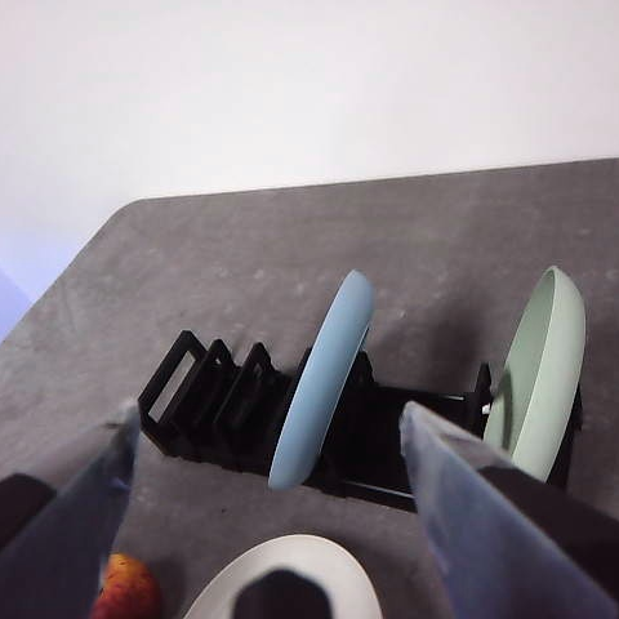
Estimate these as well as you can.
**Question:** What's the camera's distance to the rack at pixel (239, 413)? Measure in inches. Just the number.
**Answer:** 24.0

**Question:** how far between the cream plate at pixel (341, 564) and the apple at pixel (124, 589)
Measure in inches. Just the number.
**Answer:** 7.0

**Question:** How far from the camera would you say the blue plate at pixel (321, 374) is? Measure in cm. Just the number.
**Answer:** 40.1

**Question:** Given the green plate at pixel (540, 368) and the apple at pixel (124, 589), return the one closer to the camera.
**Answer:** green plate

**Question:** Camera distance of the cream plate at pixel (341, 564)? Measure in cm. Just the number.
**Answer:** 46.0

